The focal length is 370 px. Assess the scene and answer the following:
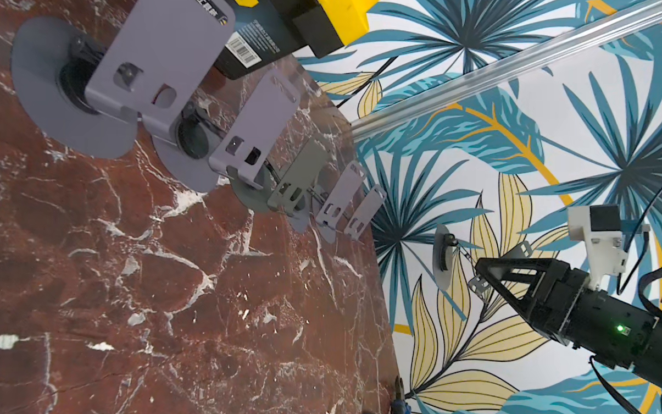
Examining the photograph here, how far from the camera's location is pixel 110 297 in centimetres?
20.8

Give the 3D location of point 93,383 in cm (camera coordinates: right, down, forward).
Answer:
(-13.0, 9.0, 18.5)

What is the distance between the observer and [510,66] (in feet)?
2.677

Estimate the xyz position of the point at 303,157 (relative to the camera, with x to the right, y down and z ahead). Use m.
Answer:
(-0.029, -0.044, 0.359)

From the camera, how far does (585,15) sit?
0.748 meters

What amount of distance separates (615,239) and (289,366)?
36.6 cm

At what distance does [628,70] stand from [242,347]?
835 mm

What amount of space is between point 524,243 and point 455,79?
0.353m

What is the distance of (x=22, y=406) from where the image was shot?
0.502ft

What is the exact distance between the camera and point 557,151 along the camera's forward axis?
76.6 centimetres

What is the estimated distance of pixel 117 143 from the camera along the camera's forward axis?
0.241 metres

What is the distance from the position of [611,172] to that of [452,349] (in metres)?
0.415

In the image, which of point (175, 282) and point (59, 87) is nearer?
point (59, 87)

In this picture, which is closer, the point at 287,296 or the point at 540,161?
the point at 287,296

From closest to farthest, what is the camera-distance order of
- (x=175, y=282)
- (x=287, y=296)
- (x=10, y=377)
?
(x=10, y=377)
(x=175, y=282)
(x=287, y=296)

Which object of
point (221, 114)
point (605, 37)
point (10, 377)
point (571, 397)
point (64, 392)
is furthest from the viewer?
point (605, 37)

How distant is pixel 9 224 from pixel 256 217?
23.5 cm

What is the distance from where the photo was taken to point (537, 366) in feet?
2.293

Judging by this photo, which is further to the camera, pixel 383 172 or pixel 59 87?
pixel 383 172

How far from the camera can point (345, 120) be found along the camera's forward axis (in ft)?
2.801

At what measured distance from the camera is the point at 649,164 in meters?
0.707

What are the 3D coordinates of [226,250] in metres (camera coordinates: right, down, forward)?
(-0.096, 0.038, 0.325)

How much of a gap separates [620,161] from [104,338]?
0.839 metres
